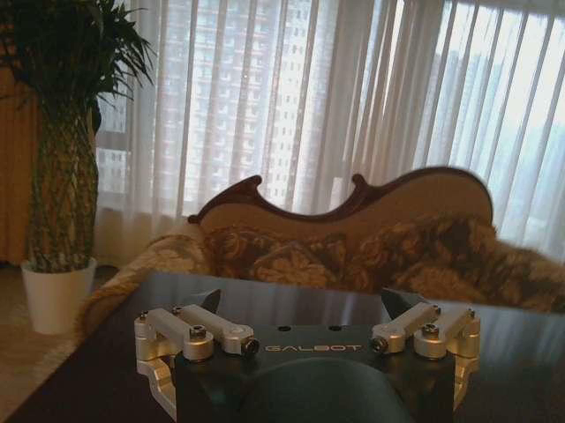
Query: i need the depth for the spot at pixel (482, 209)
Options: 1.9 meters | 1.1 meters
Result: 1.9 meters
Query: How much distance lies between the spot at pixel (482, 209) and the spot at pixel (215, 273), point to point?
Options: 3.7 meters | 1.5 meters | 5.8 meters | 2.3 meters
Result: 1.5 meters
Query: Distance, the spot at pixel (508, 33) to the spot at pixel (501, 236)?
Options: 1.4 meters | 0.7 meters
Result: 1.4 meters
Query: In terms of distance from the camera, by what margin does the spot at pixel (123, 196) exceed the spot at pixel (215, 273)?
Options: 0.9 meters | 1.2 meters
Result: 0.9 meters
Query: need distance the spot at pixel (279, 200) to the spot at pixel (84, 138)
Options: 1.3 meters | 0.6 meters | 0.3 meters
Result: 1.3 meters
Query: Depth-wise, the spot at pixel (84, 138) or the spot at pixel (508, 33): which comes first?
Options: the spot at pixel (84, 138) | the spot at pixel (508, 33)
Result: the spot at pixel (84, 138)
